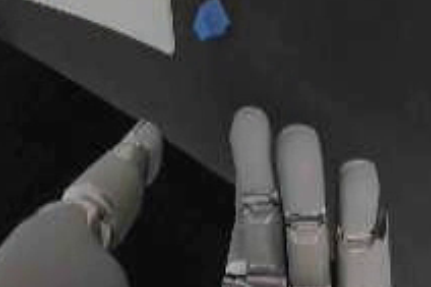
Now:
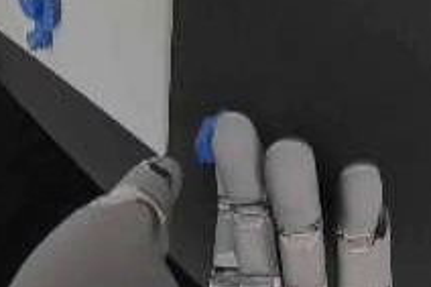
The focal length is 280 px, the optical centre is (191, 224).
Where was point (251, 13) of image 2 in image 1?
out of view
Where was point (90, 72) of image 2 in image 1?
[101, 1]
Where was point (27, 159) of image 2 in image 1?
[46, 114]
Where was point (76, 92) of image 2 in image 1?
[90, 25]
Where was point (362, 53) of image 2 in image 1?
out of view
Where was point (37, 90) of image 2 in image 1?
[52, 37]
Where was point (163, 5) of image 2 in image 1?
out of view
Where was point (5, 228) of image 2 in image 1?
[34, 181]
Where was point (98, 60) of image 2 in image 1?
out of view
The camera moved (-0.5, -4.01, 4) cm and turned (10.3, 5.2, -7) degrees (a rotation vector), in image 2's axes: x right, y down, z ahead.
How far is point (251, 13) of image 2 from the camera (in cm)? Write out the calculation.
In image 1: out of view, so can't triangulate
Depth ~ 11.6 cm
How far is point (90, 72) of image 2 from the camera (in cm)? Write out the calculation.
In image 1: (101, 1)
Lens distortion: too large to triangulate
Depth ~ 22.0 cm
